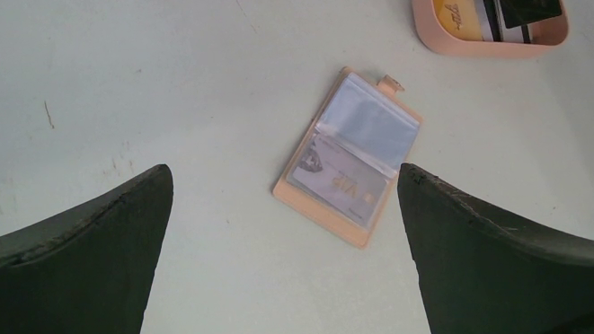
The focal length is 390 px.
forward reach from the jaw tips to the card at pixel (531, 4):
292 millimetres
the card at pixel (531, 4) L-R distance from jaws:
right by 273 millimetres
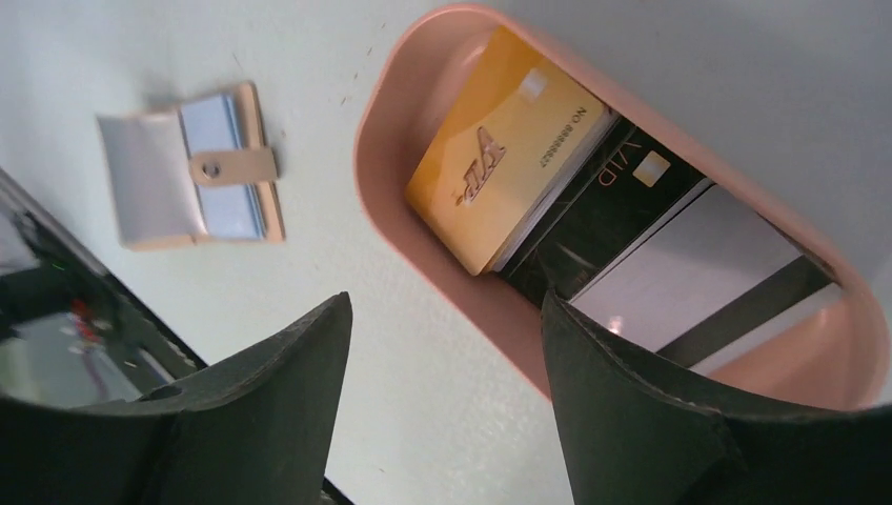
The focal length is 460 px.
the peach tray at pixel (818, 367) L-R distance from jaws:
right by 127 millimetres
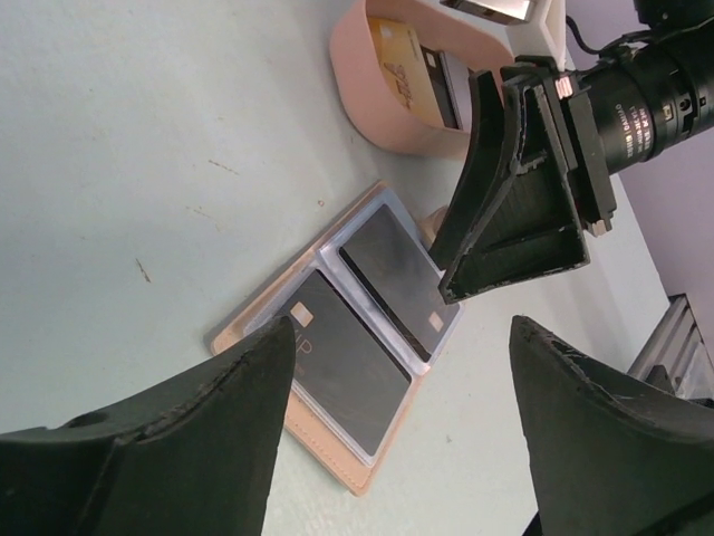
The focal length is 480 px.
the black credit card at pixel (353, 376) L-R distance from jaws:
left by 25 millimetres
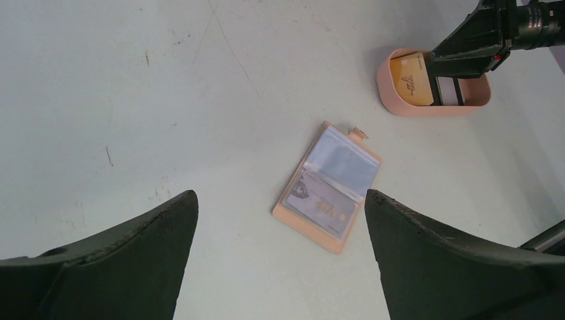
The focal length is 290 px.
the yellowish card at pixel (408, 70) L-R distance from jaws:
right by 201 millimetres
